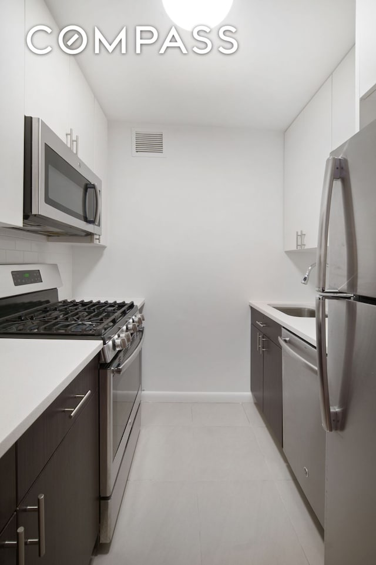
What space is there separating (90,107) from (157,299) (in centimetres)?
155

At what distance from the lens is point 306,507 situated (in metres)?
1.60

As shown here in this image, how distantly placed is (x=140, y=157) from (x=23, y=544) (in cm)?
267

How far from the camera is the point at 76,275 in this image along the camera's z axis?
2.79 metres

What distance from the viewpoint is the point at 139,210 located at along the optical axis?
110 inches

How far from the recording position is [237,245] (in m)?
2.87

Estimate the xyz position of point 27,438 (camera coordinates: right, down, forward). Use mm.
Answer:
(-354, 345, 705)

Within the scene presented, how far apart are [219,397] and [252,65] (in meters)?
2.53

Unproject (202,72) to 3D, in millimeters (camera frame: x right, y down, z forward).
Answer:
(94, -1325, 2006)

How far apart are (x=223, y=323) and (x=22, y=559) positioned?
2335mm

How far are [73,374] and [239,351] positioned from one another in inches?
85.1

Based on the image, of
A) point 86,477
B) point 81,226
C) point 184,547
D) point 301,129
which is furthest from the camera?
point 301,129

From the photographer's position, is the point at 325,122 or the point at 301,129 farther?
the point at 301,129

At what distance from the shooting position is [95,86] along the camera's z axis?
7.21 ft

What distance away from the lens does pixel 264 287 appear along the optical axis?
2893 mm

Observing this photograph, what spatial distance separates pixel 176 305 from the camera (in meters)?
2.85

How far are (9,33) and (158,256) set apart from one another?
185 cm

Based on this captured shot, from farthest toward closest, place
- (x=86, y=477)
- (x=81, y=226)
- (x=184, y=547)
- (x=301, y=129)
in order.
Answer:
(x=301, y=129) → (x=81, y=226) → (x=184, y=547) → (x=86, y=477)

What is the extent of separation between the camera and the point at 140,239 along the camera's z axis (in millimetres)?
2816

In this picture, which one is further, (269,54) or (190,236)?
(190,236)

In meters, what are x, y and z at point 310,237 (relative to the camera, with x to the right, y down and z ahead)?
(0.86, -0.32, 2.22)

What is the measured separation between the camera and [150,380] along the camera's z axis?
112 inches

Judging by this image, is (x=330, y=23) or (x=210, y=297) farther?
(x=210, y=297)
